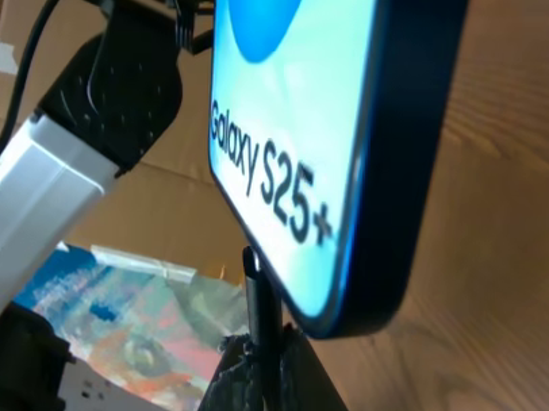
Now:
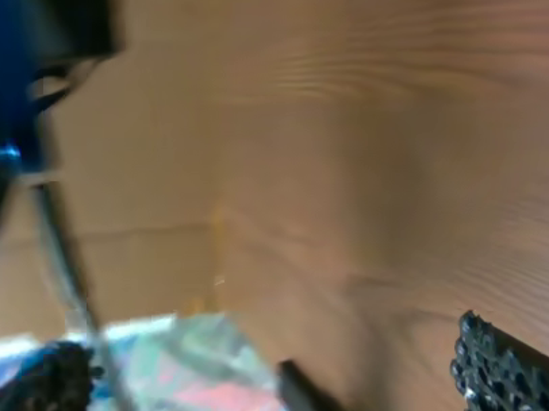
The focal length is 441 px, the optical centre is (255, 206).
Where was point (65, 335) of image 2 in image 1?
[90, 248]
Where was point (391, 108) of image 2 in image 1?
[527, 180]
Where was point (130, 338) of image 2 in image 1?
[148, 275]
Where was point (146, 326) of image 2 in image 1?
[166, 271]
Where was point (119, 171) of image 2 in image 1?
[205, 119]
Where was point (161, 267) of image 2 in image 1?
[204, 222]
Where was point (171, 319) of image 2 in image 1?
[190, 274]
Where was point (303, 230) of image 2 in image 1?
hidden
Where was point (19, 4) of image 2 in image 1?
moved
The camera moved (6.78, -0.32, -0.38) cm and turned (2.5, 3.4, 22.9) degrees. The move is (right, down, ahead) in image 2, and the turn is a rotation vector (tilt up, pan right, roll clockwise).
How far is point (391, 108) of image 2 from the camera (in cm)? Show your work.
In image 1: (527, 180)
Lens distortion: small
Corrected for the turn = (527, 180) rotated by (-2.5, -3.4, -22.9) degrees = (465, 105)
Shift in x = 465 - 391 = 74 px
Pixels from centre = 465 - 255 = 210 px
Depth = (focal length * move right - pixels from centre * move ahead) / shift = (441 * 6.78 - 210 * (-0.38)) / 74 = (2989.98 - (-79.8)) / 74 = 3069.78 / 74 = 41.5 cm
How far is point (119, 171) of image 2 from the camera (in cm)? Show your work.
In image 1: (205, 119)
Lens distortion: small
Corrected for the turn = (205, 119) rotated by (-2.5, -3.4, -22.9) degrees = (153, 169)
Shift in x = 153 - 119 = 34 px
Pixels from centre = 153 - 255 = -102 px
Depth = (focal length * move right - pixels from centre * move ahead) / shift = (441 * 6.78 - (-102) * (-0.38)) / 34 = (2989.98 - 38.76) / 34 = 2951.22 / 34 = 86.8 cm
